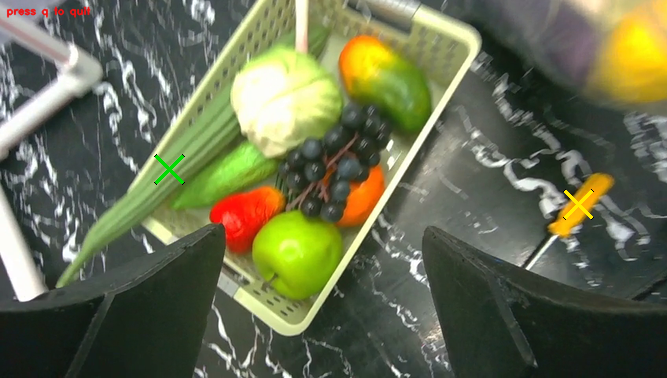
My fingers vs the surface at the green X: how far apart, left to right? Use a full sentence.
Measured left/right from the fingertips, the surface at the green X sits 14.0 cm to the left.

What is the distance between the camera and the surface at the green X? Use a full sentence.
The range from the camera to the surface at the green X is 30.6 cm.

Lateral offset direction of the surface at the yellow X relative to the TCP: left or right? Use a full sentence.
With the gripper as reference, the surface at the yellow X sits to the right.

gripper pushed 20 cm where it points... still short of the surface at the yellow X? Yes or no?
No.

